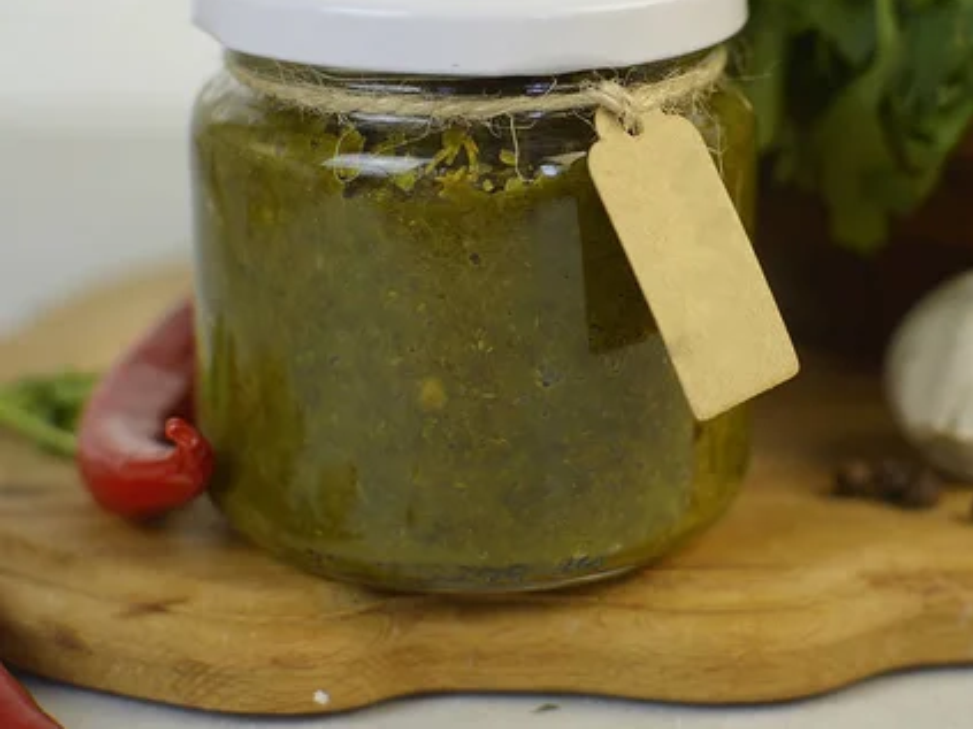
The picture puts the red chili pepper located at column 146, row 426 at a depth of 48.6 cm.
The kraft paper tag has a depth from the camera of 43.7 cm.
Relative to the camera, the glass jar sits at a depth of 43.4 cm.
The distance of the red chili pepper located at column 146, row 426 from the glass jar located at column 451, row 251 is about 8.2 cm.
